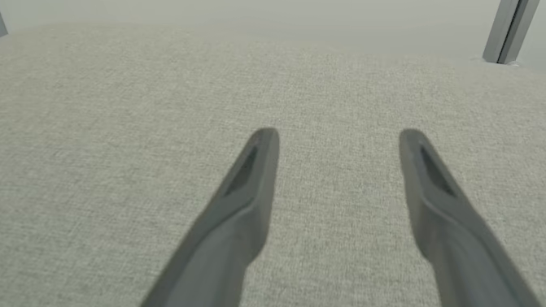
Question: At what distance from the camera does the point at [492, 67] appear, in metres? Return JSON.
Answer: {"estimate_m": 0.365}

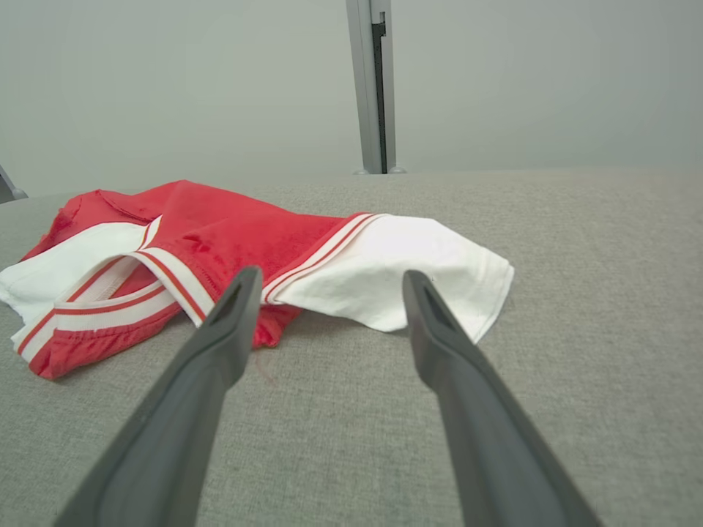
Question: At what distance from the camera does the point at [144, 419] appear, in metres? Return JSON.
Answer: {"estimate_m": 0.061}

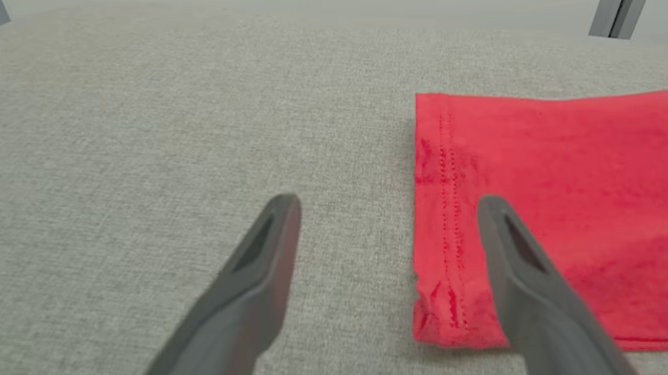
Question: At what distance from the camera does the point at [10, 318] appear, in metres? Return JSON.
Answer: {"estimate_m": 0.182}

